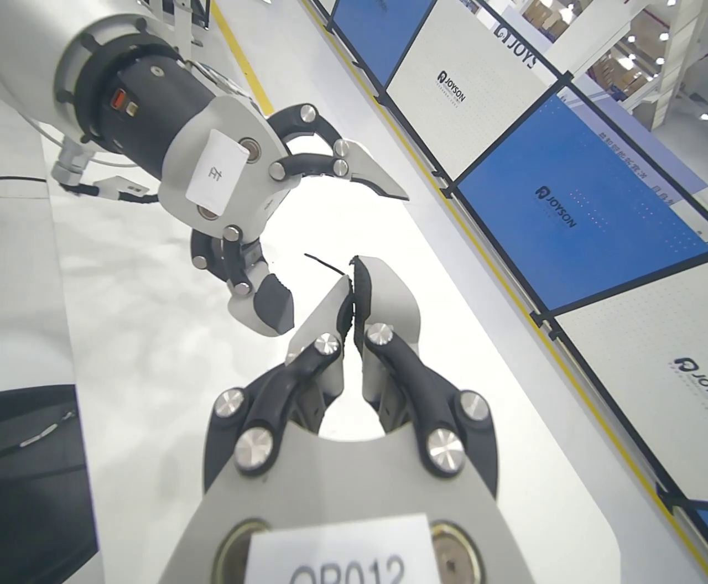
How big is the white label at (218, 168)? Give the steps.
Physical size ≈ 3.9 cm
Endpoints: (201, 205), (232, 139)
Apparent size = √((232 - 201)² + (205 - 139)²) = 73 px
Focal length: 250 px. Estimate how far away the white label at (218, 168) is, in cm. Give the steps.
Distance = focal length · physical size / apparent size = 250 · 3.9 / 73 = 13.4 cm
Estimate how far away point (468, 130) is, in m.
2.120
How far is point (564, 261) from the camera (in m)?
1.822
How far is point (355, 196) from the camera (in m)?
0.522
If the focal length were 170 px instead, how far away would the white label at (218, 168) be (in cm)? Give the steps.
Distance = focal length · physical size / apparent size = 170 · 3.9 / 73 = 9.1 cm
